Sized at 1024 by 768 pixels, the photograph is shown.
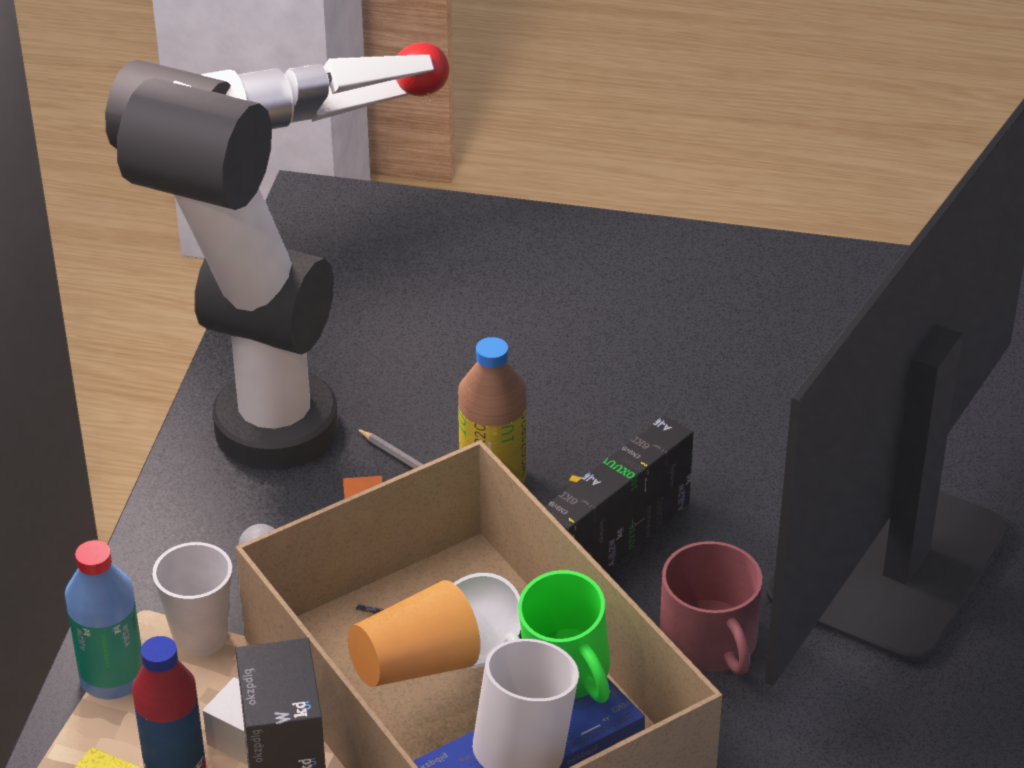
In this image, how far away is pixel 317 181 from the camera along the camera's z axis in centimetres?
286.6

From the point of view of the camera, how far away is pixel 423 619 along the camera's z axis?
2154mm

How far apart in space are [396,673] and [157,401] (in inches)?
65.15

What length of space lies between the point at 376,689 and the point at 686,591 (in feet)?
1.005

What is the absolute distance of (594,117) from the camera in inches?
168.42

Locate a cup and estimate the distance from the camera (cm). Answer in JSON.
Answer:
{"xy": [416, 637], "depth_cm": 214.7}

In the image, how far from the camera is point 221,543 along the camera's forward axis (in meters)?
2.424

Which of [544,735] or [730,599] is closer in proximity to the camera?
[544,735]

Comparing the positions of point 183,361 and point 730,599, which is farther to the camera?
point 183,361

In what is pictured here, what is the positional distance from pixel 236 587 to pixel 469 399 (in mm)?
284

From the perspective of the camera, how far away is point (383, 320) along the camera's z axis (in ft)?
8.785

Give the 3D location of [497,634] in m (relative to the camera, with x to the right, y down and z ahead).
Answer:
(-0.013, 0.224, 2.239)

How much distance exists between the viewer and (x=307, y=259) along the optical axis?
94.41 inches

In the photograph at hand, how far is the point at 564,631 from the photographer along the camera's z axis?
221.7cm

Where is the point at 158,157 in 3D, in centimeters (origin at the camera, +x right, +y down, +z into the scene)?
(-30.5, -19.6, 216.5)

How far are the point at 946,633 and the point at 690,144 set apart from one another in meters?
1.993

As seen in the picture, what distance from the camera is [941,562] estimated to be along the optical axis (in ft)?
7.831

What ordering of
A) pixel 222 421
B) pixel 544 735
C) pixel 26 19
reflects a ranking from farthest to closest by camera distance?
pixel 26 19, pixel 222 421, pixel 544 735
